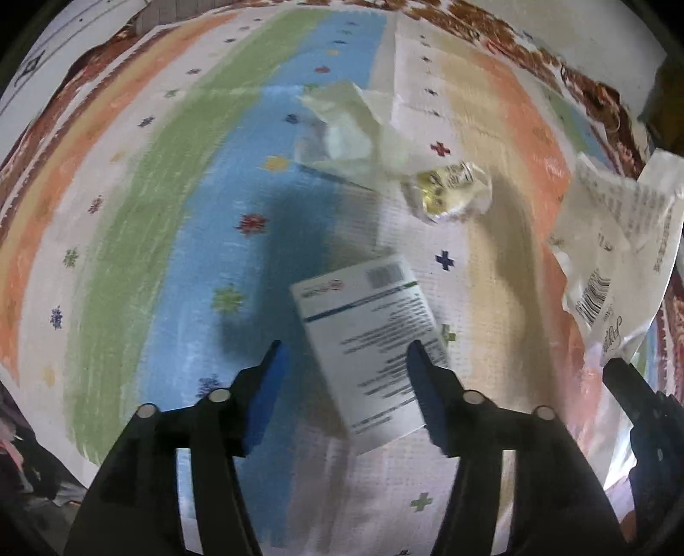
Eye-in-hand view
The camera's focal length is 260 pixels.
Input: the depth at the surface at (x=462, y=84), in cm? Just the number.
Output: 27.6
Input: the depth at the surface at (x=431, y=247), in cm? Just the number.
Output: 18.9
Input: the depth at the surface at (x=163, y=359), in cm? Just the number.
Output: 14.1
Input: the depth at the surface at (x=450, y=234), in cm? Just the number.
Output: 19.4
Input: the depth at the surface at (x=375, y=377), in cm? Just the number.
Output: 13.1
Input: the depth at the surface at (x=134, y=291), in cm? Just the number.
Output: 15.0
